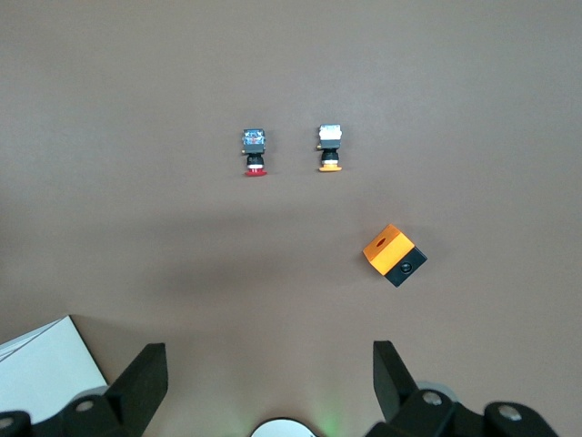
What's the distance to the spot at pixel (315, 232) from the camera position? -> 648 millimeters.
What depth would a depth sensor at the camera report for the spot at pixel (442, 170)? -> 620 millimeters.
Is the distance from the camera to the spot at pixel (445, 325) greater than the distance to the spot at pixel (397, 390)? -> Yep.
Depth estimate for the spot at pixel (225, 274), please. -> 668 millimeters.
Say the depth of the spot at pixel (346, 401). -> 712 millimeters.
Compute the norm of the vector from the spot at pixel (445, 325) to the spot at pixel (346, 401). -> 251 millimeters.
